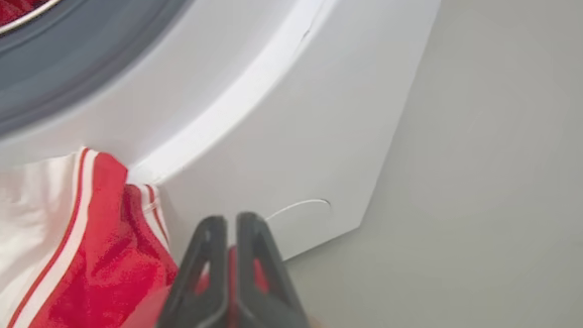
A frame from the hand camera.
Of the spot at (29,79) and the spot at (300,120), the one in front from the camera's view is the spot at (29,79).
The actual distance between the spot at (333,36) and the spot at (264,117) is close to 7.0 centimeters.
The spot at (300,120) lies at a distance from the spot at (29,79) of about 18.5 centimeters.
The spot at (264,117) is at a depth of 34.7 centimeters.
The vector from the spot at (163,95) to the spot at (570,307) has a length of 51.4 centimeters.
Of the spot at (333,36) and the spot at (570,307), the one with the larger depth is the spot at (570,307).
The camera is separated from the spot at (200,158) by 34.4 centimeters.
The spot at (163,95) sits 31.6 centimeters from the camera.
